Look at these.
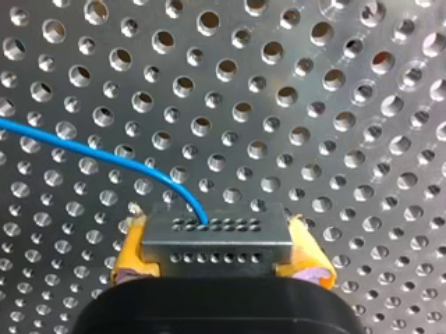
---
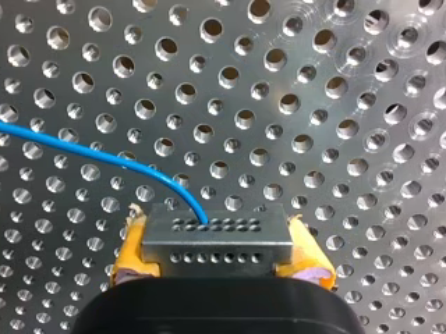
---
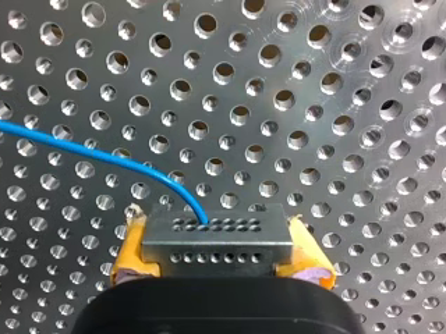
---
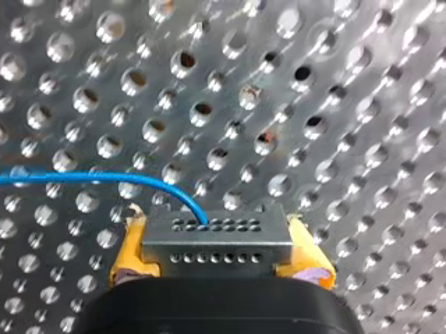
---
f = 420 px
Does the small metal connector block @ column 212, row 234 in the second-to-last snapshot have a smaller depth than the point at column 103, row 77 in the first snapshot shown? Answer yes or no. yes
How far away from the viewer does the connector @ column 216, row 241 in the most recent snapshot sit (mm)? 111 mm
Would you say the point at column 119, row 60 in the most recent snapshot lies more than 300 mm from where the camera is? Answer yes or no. no
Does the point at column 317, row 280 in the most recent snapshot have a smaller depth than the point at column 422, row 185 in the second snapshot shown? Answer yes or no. yes
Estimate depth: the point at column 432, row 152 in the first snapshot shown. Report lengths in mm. 195 mm
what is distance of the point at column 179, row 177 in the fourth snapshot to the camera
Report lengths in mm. 174 mm
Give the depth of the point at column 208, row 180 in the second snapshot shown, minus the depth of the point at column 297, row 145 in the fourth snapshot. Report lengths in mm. 33 mm
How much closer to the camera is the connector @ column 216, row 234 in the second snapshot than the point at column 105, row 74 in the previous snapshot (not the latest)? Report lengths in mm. 65 mm
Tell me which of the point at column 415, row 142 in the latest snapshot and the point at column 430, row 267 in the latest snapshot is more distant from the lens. the point at column 430, row 267 in the latest snapshot
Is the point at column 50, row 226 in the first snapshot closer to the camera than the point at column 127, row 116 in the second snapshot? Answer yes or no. no
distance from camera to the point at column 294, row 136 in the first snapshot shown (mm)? 197 mm
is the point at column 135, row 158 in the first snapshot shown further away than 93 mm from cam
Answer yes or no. yes
